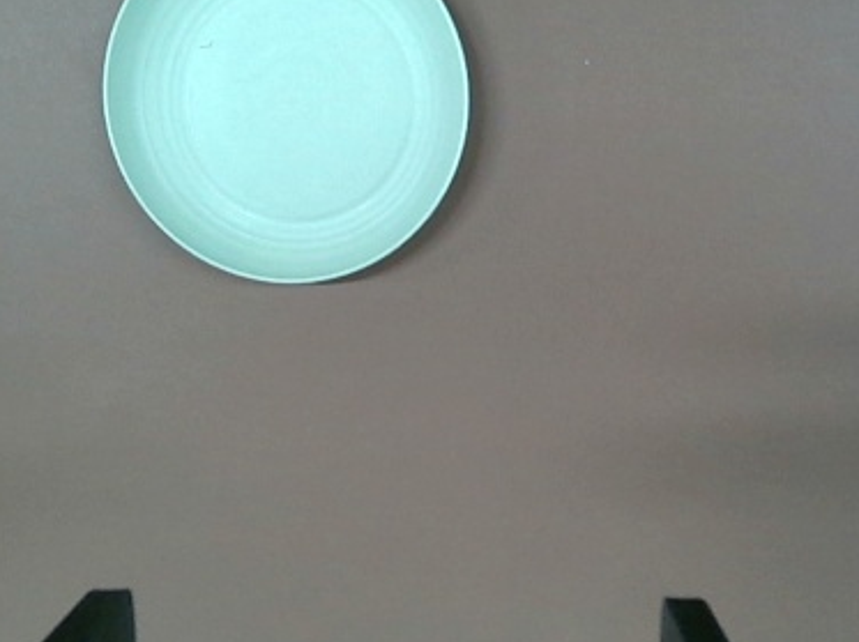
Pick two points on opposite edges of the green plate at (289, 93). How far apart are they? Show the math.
True size ~ 23.1 cm
Edges: (102, 95), (470, 95)
Size in pixels = 470 - 102 = 368 px
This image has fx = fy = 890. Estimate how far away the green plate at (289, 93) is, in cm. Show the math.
Depth = focal length * true size / size in pixels = 890 * 23.1 / 368 = 55.9 cm
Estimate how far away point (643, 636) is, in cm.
61.5
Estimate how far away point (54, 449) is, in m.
0.620
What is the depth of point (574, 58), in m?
0.554
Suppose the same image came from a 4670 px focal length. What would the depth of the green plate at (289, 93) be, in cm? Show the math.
Depth = focal length * true size / size in pixels = 4670 * 23.1 / 368 = 293.1 cm
